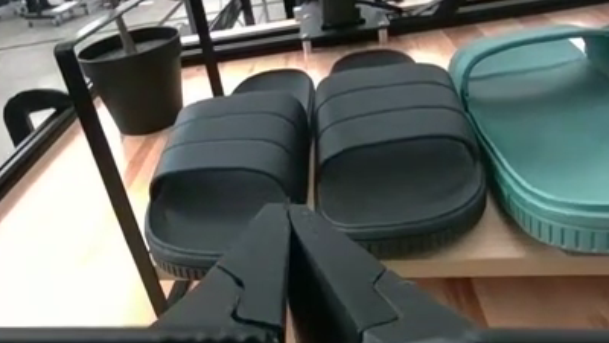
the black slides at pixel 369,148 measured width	8.7 cm
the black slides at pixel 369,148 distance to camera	28.2 cm
